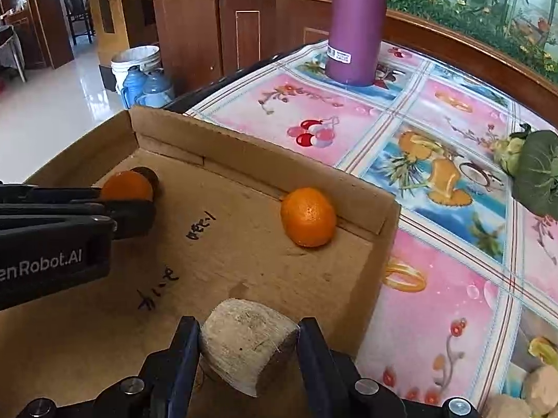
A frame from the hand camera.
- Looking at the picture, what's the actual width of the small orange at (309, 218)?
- approx. 0.03 meters
